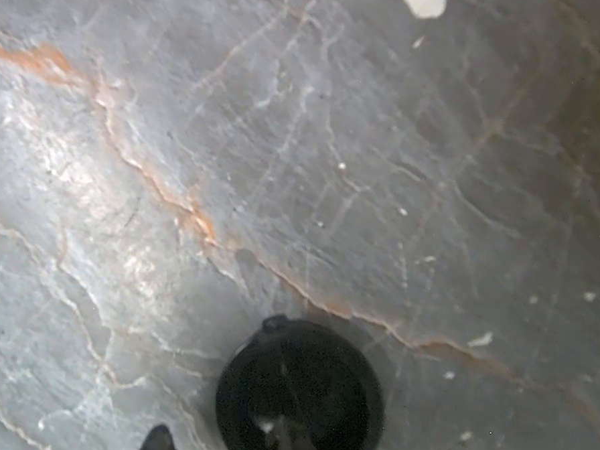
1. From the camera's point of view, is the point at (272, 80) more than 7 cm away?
yes
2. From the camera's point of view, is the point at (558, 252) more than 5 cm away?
yes
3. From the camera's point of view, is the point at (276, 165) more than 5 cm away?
yes
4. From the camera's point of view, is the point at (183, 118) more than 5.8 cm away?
yes
